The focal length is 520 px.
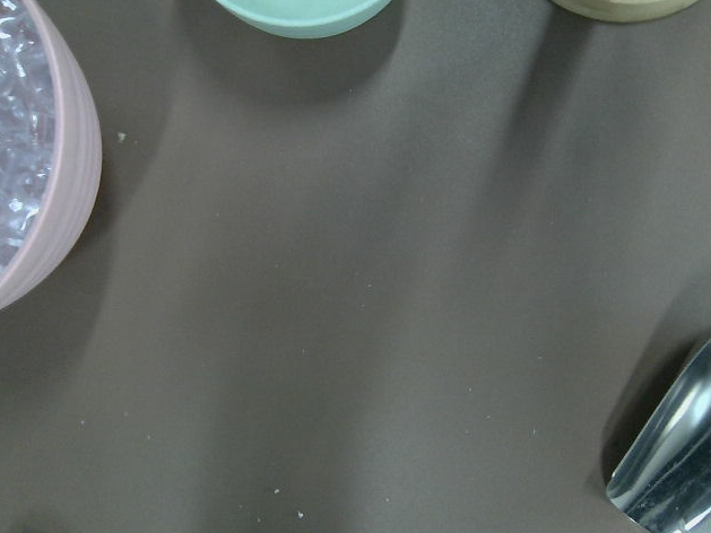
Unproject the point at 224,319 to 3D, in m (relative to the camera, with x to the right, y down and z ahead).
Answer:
(-0.078, 0.031, 0.311)

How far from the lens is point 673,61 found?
301mm

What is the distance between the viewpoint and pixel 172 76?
0.315 m

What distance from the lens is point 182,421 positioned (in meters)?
0.311

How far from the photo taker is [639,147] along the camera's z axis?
0.987 ft

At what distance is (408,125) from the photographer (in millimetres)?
308

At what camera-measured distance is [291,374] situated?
30.9cm

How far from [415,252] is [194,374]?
150 mm

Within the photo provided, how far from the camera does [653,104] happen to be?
0.987ft

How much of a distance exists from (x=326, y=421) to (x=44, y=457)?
172 millimetres

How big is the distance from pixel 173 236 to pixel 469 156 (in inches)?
7.16

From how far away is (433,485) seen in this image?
0.995 feet

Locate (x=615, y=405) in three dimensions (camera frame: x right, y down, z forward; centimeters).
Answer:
(14.9, 8.0, 29.9)

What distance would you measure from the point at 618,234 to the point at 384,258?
13.5 cm

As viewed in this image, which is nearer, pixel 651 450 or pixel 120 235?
pixel 651 450

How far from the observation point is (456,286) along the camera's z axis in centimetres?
30.5

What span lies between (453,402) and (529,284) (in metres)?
0.082

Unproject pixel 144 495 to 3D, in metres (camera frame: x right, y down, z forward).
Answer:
(-0.126, 0.137, 0.312)

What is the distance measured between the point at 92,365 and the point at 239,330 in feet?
0.301
